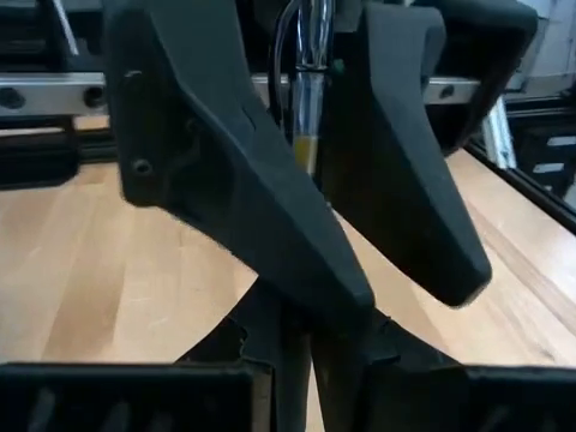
How far back from the spot at (261, 323) is the spot at (353, 84) along the optical axis, in mm? Just the number. 37
Going by depth from the camera, is the spot at (192, 203) the nearer one relative to the spot at (545, 300)? Yes
How far off is the spot at (192, 203) from the spot at (465, 339), in mm? Just the number. 251
